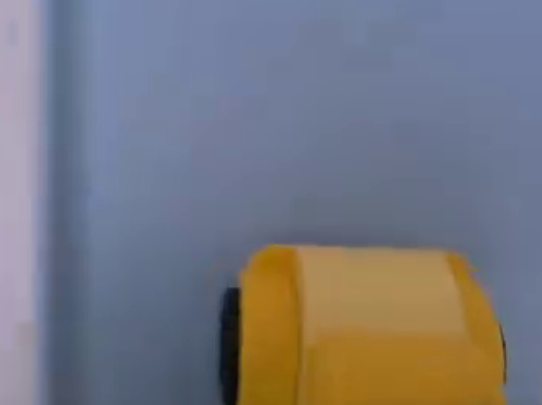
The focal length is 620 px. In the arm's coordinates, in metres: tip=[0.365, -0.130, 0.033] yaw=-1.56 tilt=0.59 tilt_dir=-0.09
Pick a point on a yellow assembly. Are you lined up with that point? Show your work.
Yellow assembly: at (365, 361)
Where the gripper would land: (239, 349)
Offset right in the picture ~ 0.020 m
Offset up in the picture ~ 0.001 m
Picture right, in the arm's axes = (cos(yaw), sin(yaw)) = (cos(-1.56), sin(-1.56)) = (0.011, -1.000)
Picture up, in the arm's axes = (-sin(yaw), cos(yaw)) = (1.000, 0.011)
Move = offset right * picture right + offset up * picture up = 0.020 * (0.011, -1.000) + 0.001 * (1.000, 0.011) = (0.001, -0.020) m
New position = tip + move = (0.365, -0.130) + (0.001, -0.020) = (0.366, -0.150) m
Length of the move = sqrt(0.001**2 + (-0.020)**2) = 0.02002 m
Lined up (within 0.02 m)? 0.02002 >= 0.02, so no
